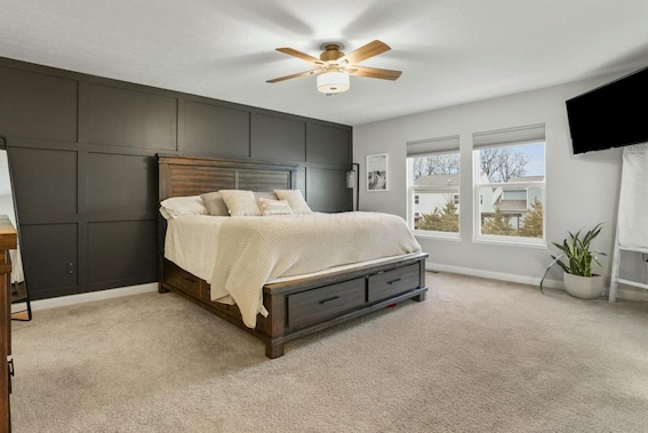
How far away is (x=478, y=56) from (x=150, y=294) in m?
4.18

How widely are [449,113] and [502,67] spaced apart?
1462 millimetres

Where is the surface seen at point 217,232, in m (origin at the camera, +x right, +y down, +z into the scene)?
(-0.87, 0.13, 2.85)

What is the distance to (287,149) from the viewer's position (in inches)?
212

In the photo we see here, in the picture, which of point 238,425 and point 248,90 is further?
point 248,90

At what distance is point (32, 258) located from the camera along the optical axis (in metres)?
3.32

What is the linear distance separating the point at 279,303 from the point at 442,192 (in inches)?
145

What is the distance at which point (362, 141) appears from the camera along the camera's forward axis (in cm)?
622

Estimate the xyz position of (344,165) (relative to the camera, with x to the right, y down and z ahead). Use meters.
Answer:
(0.35, -0.91, 6.23)

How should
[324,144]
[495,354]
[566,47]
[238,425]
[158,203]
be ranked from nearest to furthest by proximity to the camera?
[238,425] < [495,354] < [566,47] < [158,203] < [324,144]

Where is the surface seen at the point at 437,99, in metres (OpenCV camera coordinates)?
(1.48, -1.54, 4.72)

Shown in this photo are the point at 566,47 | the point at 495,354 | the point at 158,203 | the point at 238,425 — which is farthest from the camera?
the point at 158,203

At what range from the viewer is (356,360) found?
2387 mm

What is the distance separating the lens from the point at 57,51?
9.92ft

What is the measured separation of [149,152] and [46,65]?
1.21 metres

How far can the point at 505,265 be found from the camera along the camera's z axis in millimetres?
4669

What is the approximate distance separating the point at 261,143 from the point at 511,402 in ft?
13.8

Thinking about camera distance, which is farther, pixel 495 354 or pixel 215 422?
pixel 495 354

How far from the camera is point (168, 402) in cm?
187

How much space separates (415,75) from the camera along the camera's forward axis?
12.5 feet

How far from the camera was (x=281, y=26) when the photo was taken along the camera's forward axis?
266 cm

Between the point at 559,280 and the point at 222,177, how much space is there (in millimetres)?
4259

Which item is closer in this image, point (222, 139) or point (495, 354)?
point (495, 354)
